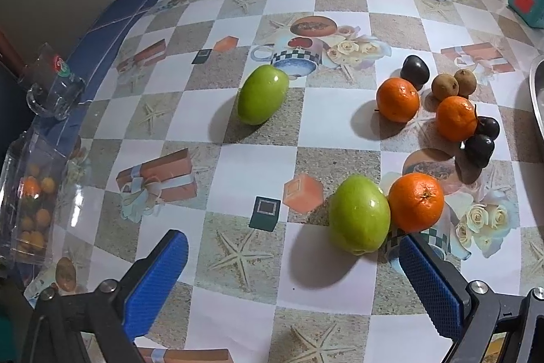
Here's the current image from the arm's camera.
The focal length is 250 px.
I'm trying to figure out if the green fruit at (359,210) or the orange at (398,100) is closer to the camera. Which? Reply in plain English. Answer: Of the orange at (398,100) and the green fruit at (359,210), the one nearer the lens is the green fruit.
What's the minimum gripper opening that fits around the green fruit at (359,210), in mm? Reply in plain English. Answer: The green fruit at (359,210) measures 38 mm across.
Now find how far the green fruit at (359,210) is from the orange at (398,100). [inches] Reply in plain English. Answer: The 3D distance between the orange at (398,100) and the green fruit at (359,210) comes to 3.6 in.
